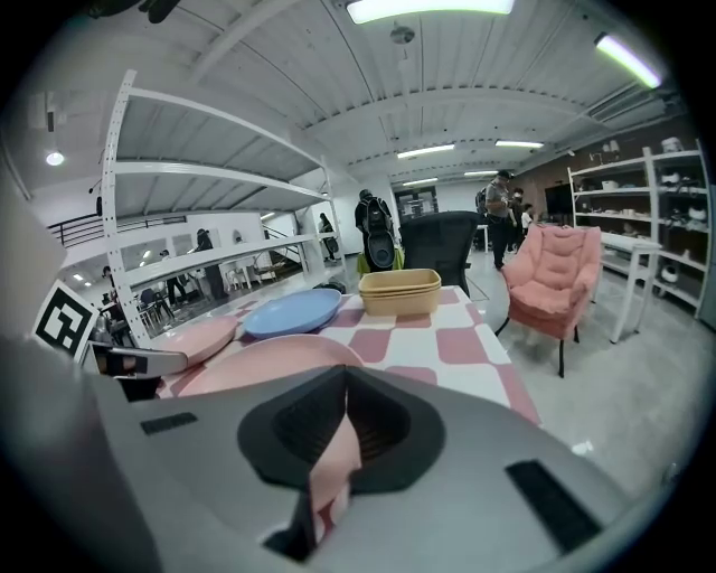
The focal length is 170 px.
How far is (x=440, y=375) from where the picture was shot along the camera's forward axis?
16.8 cm

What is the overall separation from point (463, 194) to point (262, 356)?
6545mm

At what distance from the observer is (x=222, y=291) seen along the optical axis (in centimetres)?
374.2

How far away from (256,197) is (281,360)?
1.408 m

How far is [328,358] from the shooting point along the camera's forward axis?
0.724ft

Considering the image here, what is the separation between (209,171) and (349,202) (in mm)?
5061

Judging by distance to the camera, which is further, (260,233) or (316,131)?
(260,233)

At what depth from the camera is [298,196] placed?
1421 millimetres

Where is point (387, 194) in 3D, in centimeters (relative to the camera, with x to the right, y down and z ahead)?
(121.9, -288.4, 488.5)

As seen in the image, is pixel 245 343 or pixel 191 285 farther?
pixel 191 285

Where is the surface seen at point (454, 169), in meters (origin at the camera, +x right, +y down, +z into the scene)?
(3.428, -3.760, 4.315)

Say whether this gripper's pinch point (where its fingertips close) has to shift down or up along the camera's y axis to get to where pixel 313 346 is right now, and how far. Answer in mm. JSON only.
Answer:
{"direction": "down", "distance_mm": 38}

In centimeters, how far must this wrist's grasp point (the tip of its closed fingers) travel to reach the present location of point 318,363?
13.7

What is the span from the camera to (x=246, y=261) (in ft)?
12.030

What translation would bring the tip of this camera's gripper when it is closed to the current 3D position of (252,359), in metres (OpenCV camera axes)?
(-0.147, 0.066, 0.129)

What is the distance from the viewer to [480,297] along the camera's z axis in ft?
5.858

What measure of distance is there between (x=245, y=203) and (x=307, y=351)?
4.919ft

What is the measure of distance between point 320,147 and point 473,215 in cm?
317.8

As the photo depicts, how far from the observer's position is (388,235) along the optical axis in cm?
190.9

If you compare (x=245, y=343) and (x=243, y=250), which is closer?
(x=245, y=343)

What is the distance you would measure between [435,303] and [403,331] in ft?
0.301

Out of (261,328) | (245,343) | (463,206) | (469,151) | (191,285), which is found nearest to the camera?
(245,343)

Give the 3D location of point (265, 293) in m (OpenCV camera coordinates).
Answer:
(-0.683, 0.069, 1.306)

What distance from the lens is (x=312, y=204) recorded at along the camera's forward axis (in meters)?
1.878

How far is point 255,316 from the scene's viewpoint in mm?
408

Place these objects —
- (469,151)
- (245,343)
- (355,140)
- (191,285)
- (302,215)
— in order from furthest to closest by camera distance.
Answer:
(191,285) → (469,151) → (355,140) → (302,215) → (245,343)

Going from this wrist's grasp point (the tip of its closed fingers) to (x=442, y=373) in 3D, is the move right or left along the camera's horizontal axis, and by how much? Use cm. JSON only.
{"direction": "right", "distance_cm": 11.6}
